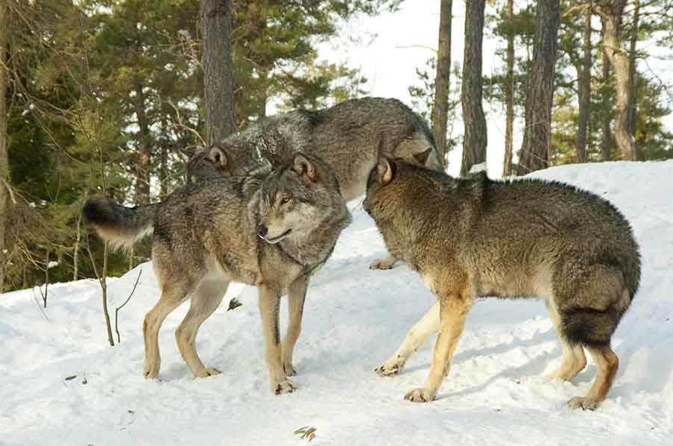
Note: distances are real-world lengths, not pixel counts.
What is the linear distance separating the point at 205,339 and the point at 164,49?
1719 centimetres

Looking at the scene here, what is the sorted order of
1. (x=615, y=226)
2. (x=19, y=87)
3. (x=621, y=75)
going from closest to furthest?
(x=615, y=226) < (x=19, y=87) < (x=621, y=75)

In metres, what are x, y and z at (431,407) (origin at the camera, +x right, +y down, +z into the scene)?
(0.66, 1.28, 4.73)

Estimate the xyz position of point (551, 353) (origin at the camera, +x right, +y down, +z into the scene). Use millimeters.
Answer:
(1771, 1073, 5616)

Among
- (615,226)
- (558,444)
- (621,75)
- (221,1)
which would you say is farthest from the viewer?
(621,75)

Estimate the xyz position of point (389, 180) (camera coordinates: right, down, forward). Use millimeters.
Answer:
(427, -346, 5496)

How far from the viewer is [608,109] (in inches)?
1366

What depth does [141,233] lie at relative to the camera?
6.35 m

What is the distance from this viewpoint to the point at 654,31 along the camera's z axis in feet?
96.8

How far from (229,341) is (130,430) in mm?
1908

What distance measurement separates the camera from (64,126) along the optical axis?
1895 cm

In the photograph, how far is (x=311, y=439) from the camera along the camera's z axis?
4.20m

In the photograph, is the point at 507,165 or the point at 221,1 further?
the point at 507,165

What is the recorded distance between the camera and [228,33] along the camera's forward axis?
39.3 feet

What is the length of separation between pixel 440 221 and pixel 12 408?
3745mm

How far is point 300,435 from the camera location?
4374 millimetres

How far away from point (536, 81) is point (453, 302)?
414 inches

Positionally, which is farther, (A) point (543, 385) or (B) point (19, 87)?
(B) point (19, 87)

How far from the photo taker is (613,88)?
29349 millimetres

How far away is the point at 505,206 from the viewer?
16.3 feet

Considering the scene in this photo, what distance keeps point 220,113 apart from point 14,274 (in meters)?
9.77

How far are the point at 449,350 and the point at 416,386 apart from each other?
0.54 m

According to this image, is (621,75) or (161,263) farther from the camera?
(621,75)
